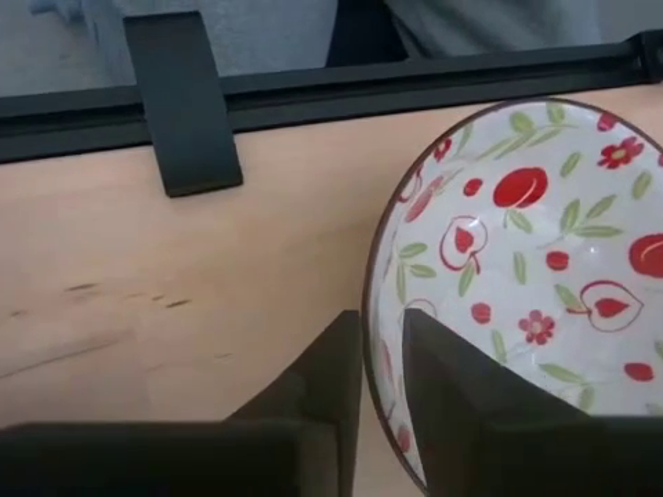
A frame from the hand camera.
I need the actual distance from the spot at pixel (203, 336) to the black frame rail at (319, 90), not the on-screen one. (in inches) Approximately 3.8 in.
Depth of the black frame rail at (319, 90) from the viewer in inches? Approximately 6.5 in.
How far off is the spot at pixel (173, 365) from the spot at pixel (544, 174) in inches? Approximately 5.2 in.
How far away does the spot at pixel (203, 336) sit from the point where this was shot in inches? Approximately 5.8 in.
Which of the spot at pixel (611, 355) and the spot at pixel (258, 137) is at the front, depth-wise? The spot at pixel (611, 355).
How far is the spot at pixel (173, 365) from where the picture was taken in inches? Approximately 5.7 in.
